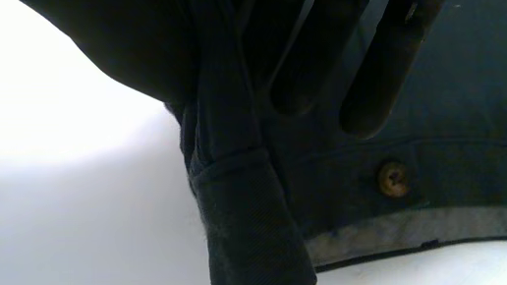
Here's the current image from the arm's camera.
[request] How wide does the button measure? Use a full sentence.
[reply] The estimated width of the button is 1.6 cm.
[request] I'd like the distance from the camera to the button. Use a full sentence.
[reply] From the lens, the button is about 21.4 cm away.
